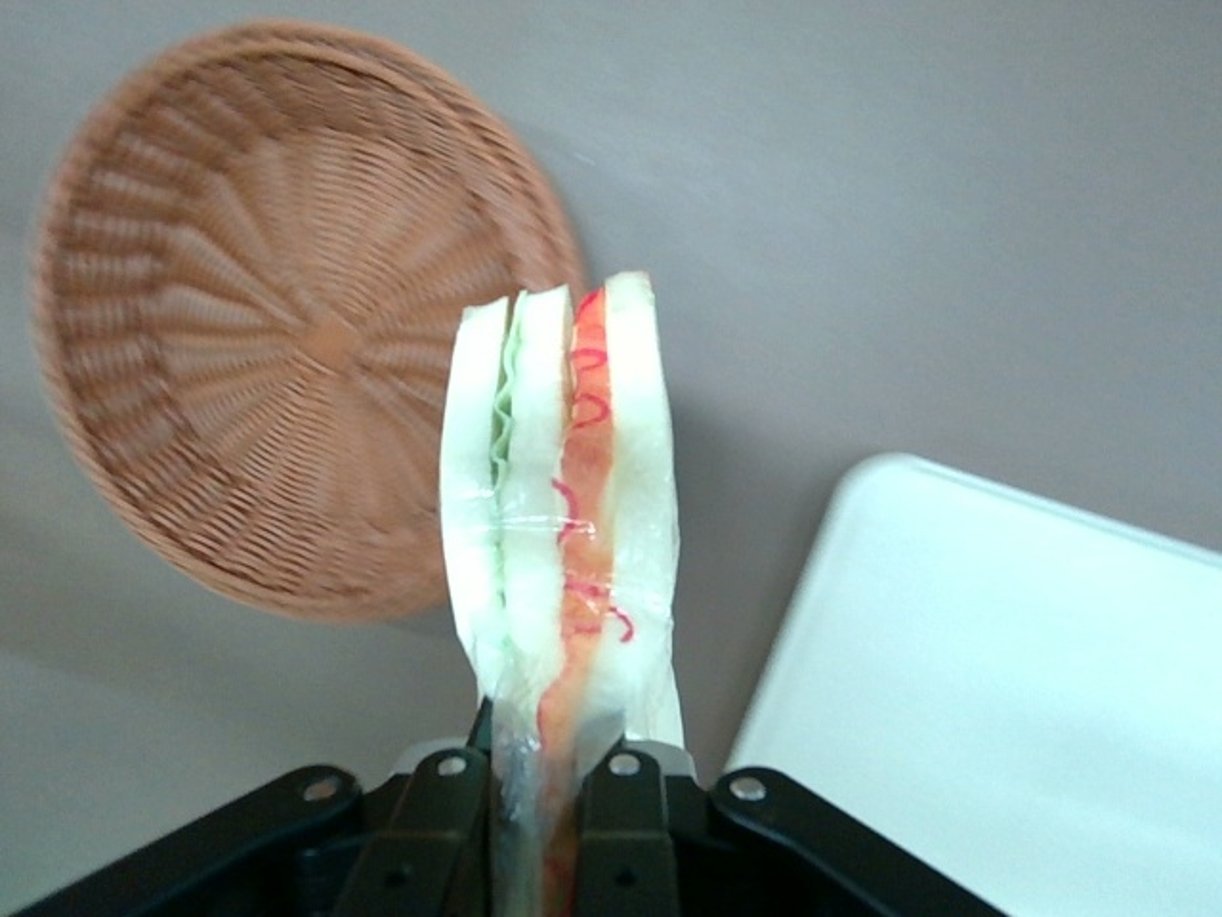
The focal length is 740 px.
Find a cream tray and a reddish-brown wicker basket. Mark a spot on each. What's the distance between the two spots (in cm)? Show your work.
Cream tray: pixel (993, 688), depth ~ 42.2 cm
Reddish-brown wicker basket: pixel (289, 323), depth ~ 40.7 cm
Offset in the image plane ~ 44.7 cm
Depth offset = 42.2 - 40.7 = 1.5 cm
Distance = sqrt(offset in the image plane**2 + depth offset**2) = sqrt(44.7**2 + 1.5**2) = 44.7 cm
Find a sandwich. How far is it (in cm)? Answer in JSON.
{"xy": [564, 497], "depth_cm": 13.9}
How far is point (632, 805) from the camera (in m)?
0.10
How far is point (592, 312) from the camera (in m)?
0.15
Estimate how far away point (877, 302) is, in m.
0.38
